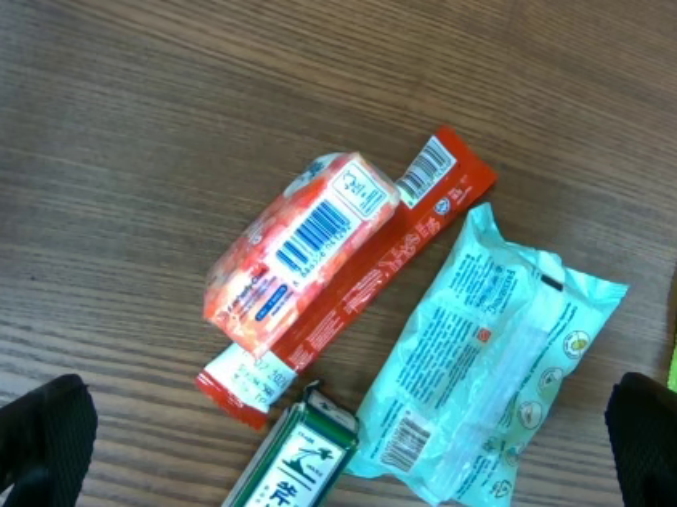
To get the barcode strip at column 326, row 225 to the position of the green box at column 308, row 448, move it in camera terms 1 centimetre left, 9 centimetres down and 3 centimetres forward.
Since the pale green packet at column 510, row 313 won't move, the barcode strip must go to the right in the image to meet it.
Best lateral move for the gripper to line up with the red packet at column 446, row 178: right.
